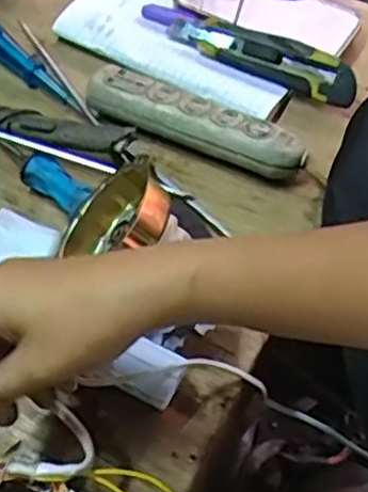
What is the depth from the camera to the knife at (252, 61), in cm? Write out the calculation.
Edge pixels: (169, 34), (356, 87)
Real size across the line of sight ~ 16.3 cm
Size in the image = sqrt((356 - 169)**2 + (87 - 34)**2) = 194 px
Focal length ~ 730 px
Depth = focal length * real size / size in the image = 730 * 16.3 / 194 = 61.3 cm
